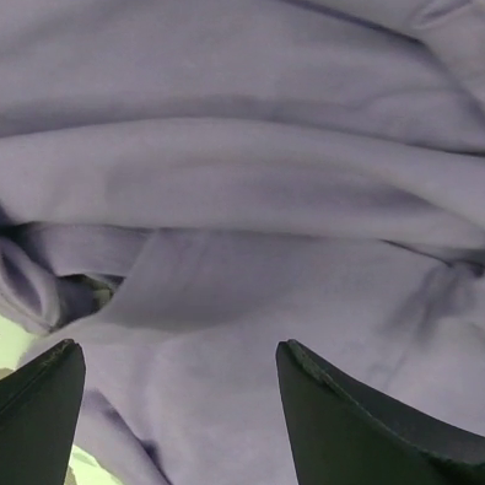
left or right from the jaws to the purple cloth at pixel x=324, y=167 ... Right.
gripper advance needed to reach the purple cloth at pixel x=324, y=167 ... 0.040 m.
